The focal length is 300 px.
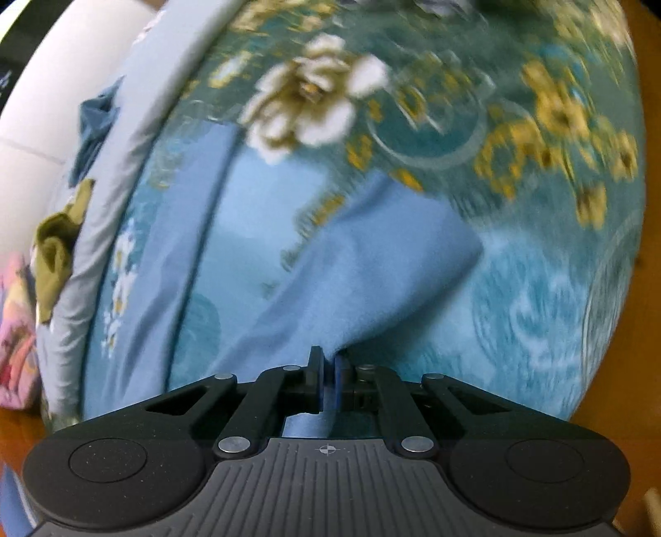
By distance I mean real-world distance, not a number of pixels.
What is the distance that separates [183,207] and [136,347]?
0.189 metres

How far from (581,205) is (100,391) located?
0.677 m

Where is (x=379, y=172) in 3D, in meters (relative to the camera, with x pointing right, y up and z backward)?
(0.036, 0.077, -0.205)

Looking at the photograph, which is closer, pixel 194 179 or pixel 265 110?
pixel 265 110

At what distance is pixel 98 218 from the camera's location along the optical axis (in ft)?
1.388

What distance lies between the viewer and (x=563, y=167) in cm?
13.9

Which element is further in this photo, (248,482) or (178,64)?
(178,64)

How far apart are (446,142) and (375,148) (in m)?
0.054

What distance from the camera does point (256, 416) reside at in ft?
0.224

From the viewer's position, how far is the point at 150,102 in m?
0.408

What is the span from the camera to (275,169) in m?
0.261

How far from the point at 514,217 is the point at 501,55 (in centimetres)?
14.3

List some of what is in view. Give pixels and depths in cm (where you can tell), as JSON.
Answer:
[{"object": "dark blue cloth", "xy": [95, 124], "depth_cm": 50.1}, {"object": "blanket", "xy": [537, 264], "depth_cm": 14.5}, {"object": "olive cloth", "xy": [54, 248]}]

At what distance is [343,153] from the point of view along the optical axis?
8.88 inches

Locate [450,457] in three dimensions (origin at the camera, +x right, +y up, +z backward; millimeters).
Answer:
(25, -36, -52)

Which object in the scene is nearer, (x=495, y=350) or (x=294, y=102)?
(x=495, y=350)

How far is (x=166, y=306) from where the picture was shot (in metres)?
0.311

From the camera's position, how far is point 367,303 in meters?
0.145
